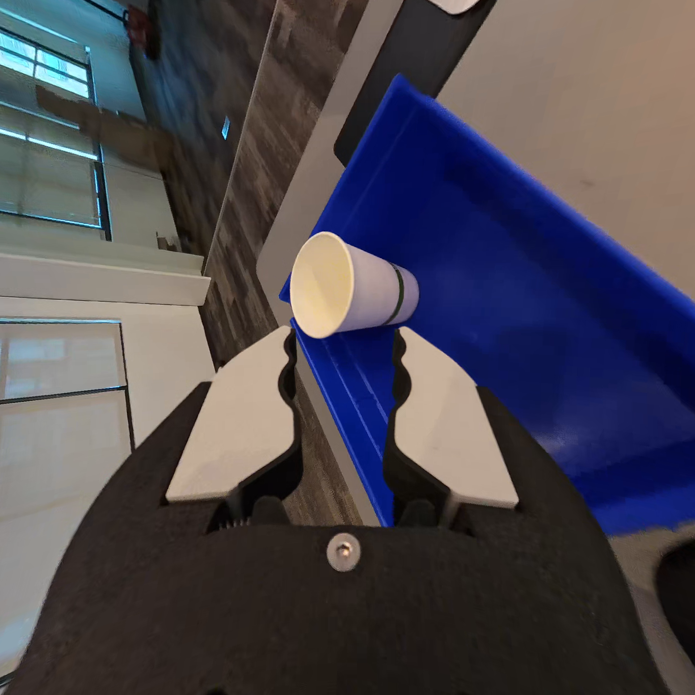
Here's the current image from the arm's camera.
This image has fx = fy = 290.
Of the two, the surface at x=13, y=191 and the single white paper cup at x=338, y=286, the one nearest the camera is the single white paper cup at x=338, y=286.
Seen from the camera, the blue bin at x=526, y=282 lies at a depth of 9.2 inches.
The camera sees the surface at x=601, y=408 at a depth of 7.9 inches.
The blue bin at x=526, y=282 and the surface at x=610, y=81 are 5.3 inches apart.
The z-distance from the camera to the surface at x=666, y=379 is 7.0 inches.
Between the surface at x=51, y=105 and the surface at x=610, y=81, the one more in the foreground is the surface at x=610, y=81.
